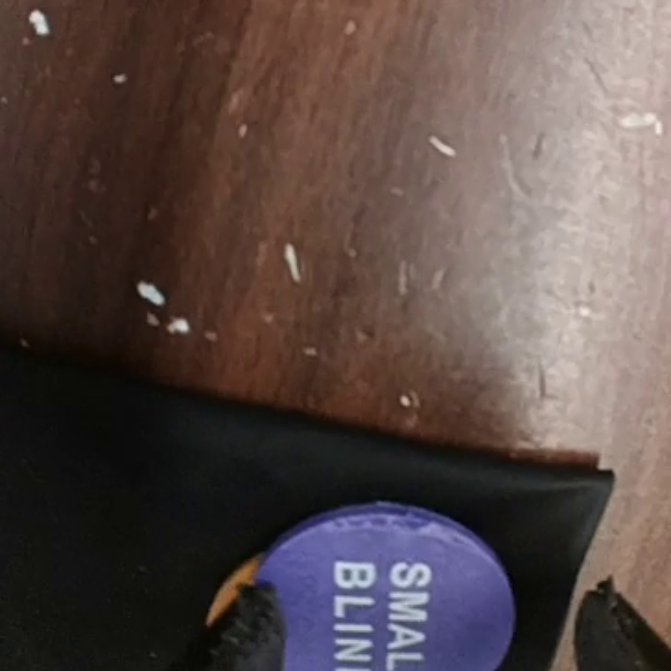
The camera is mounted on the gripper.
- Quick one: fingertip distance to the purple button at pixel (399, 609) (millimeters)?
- Something like 6 millimeters.
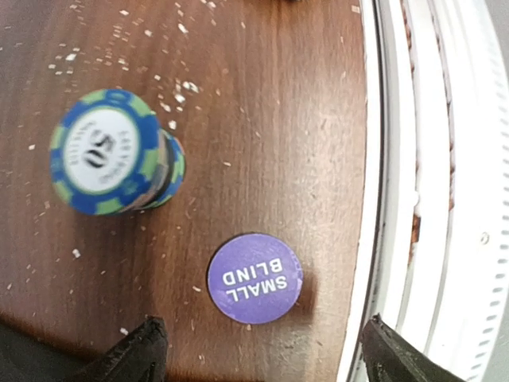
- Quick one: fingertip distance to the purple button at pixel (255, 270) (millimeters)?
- Something like 40 millimeters.
